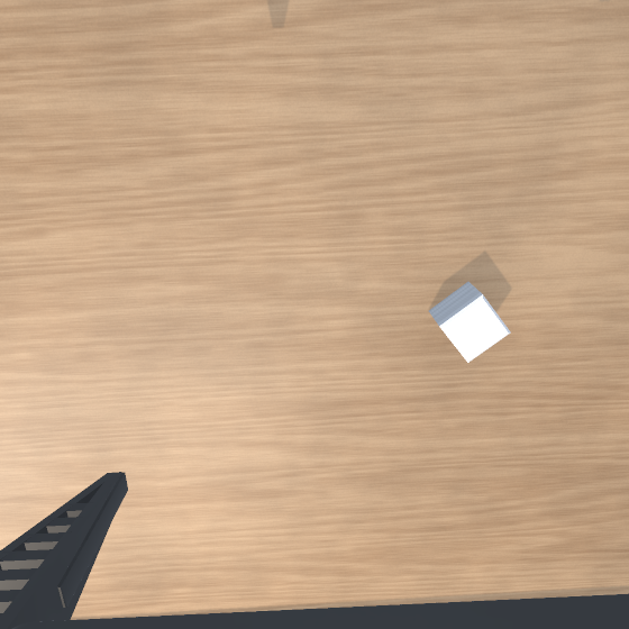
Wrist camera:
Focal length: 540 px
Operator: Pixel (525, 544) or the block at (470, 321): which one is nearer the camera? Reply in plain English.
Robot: The block at (470, 321) is the nearer one.
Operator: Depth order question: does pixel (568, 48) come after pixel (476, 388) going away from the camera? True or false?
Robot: False.
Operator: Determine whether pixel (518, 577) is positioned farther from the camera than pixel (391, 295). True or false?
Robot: True.
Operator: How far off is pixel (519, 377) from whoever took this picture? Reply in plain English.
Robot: Estimated at 11.0in.
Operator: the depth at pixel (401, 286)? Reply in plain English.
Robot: Roughly 10.3in.
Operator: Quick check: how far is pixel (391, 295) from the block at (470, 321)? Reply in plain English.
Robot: I get 1.6in.
